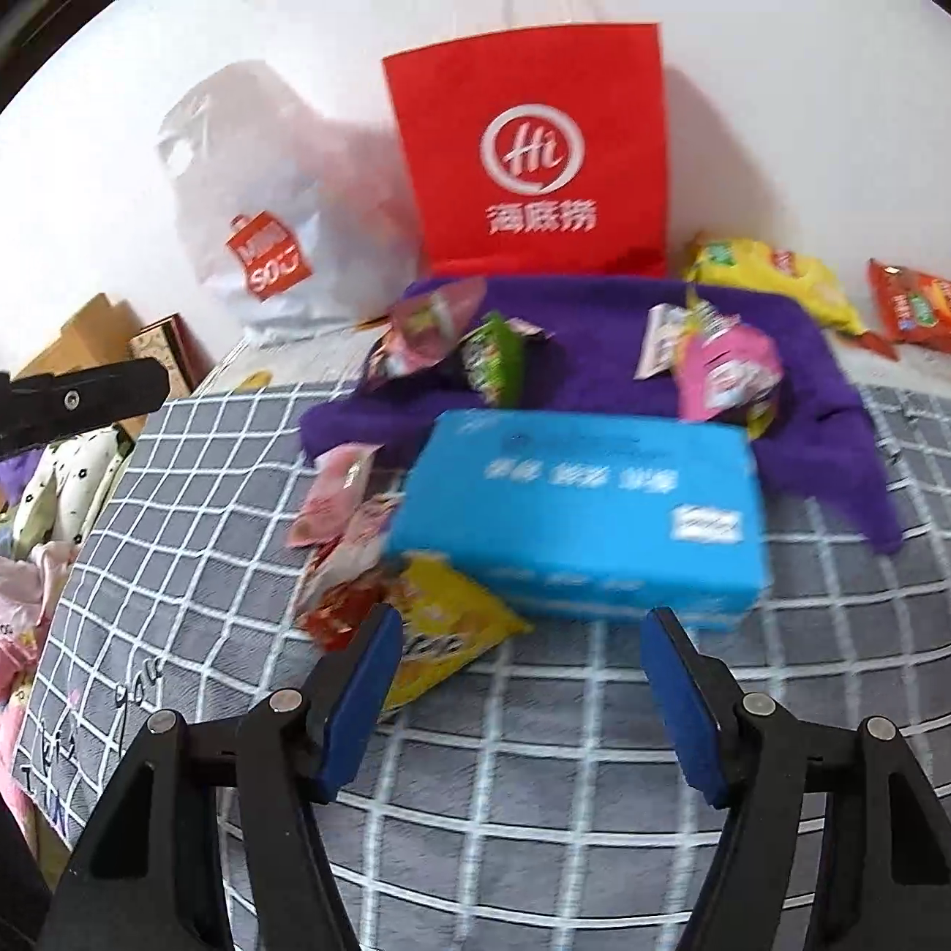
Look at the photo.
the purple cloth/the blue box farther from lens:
purple cloth
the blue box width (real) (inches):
4
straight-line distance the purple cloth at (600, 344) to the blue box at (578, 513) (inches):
8
